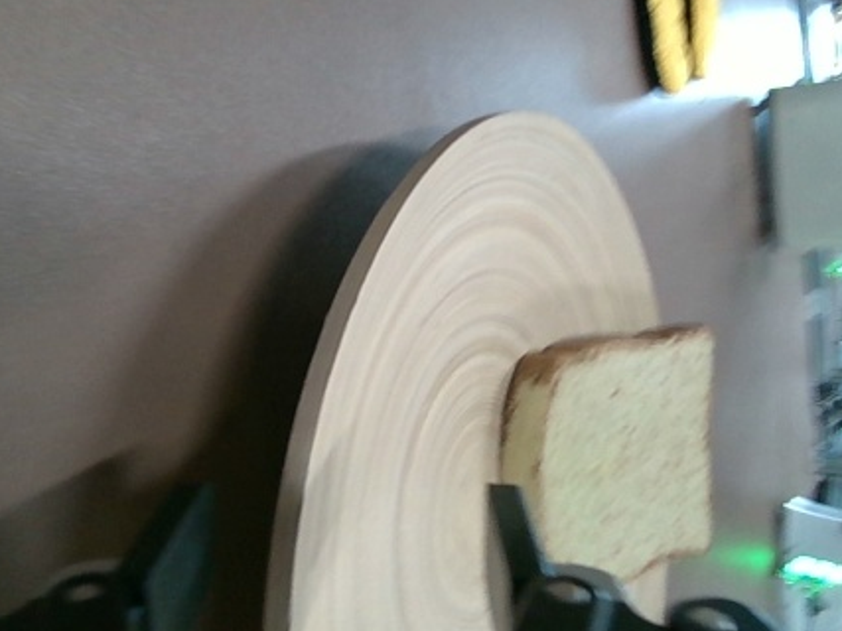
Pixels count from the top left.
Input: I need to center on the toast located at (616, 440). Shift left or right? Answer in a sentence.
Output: For alignment with the toast located at (616, 440), the direction of travel is right.
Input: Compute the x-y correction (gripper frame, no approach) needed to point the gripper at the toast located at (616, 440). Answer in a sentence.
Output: To line the gripper up with the toast located at (616, 440) in its own frame, it should move 10.9 cm to the right and 3.3 cm down.
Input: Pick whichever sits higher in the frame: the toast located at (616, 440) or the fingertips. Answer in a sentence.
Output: In the frame, the toast located at (616, 440) appears higher than the fingertips.
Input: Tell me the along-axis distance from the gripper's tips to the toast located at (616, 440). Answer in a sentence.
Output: Along the gripper's pointing direction, the toast located at (616, 440) lies ahead of the fingertips by 17.4 cm.
